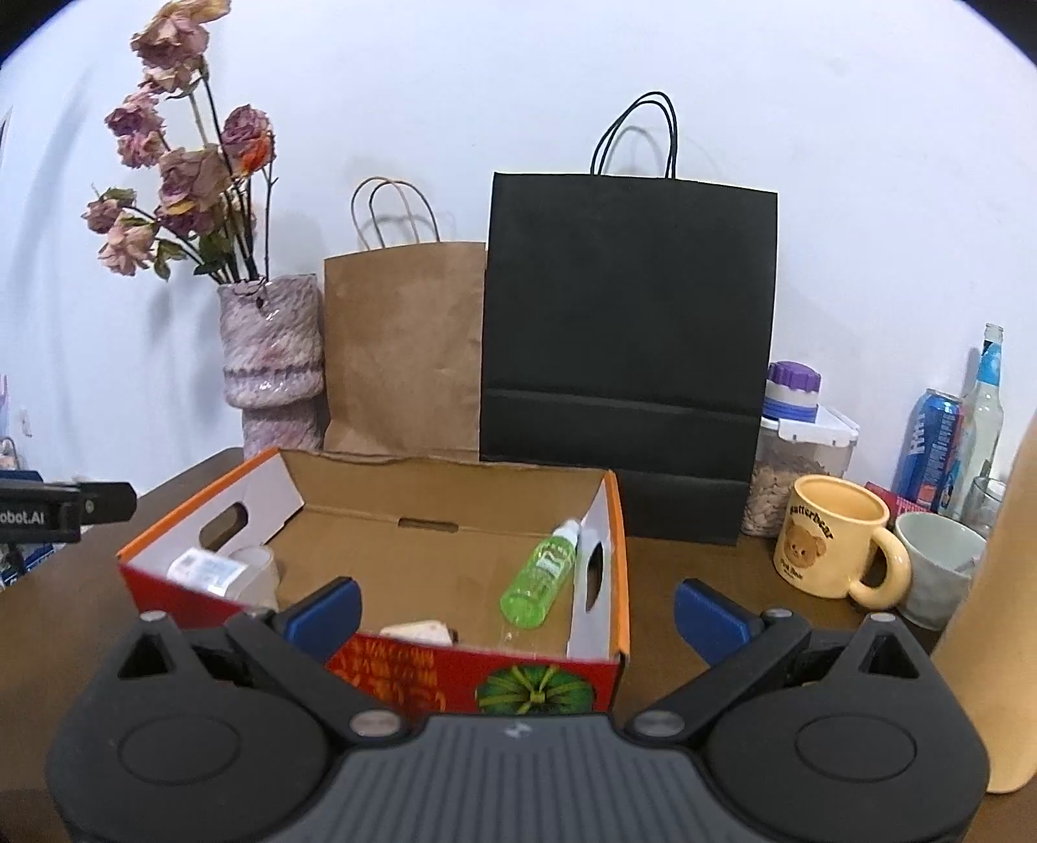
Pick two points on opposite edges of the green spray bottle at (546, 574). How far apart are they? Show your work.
Actual size ~ 3.1 cm
Endpoints: (526, 561), (563, 585)
Apparent size = sqrt((563 - 526)**2 + (585 - 561)**2) = 44 px
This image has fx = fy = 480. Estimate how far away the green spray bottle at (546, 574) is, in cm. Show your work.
Distance from the camera = focal length * actual size / apparent size = 480 * 3.1 / 44 = 33.8 cm
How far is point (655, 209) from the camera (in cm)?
34.9
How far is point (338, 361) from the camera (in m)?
0.525
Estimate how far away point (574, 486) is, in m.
0.414
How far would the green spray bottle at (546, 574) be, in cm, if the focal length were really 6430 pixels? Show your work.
Distance from the camera = focal length * actual size / apparent size = 6430 * 3.1 / 44 = 453.0 cm
